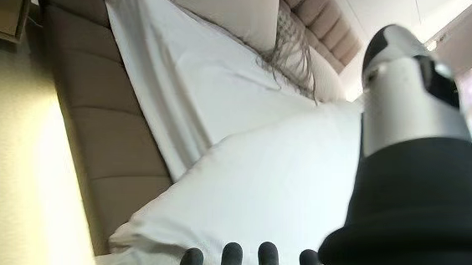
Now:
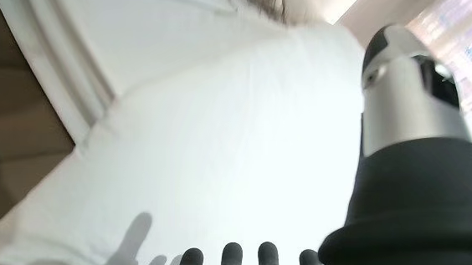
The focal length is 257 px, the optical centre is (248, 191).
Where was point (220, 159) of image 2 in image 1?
[277, 194]
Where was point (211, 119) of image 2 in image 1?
[270, 167]
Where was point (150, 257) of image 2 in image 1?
hidden
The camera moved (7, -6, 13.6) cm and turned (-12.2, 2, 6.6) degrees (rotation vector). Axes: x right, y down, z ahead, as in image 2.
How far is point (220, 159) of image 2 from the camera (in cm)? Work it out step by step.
In image 1: (277, 194)
Lens distortion: small
Corrected for the turn = (277, 194) rotated by (12.2, -2, -6.6) degrees = (265, 136)
Shift in x = 265 − 220 = 45 px
Pixels from centre = 265 − 248 = 17 px
Depth = (focal length × move right − pixels from centre × move ahead) ÷ shift = (257 × 7 − 17 × 13.6) ÷ 45 = (1799 − 231.2) ÷ 45 = 1567.8 ÷ 45 = 34.8 cm
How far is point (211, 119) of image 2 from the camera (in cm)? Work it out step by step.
In image 1: (270, 167)
Lens distortion: small
Corrected for the turn = (270, 167) rotated by (12.2, -2, -6.6) degrees = (255, 108)
Shift in x = 255 − 211 = 44 px
Pixels from centre = 255 − 248 = 7 px
Depth = (focal length × move right − pixels from centre × move ahead) ÷ shift = (257 × 7 − 7 × 13.6) ÷ 44 = (1799 − 95.2) ÷ 44 = 1703.8 ÷ 44 = 38.7 cm
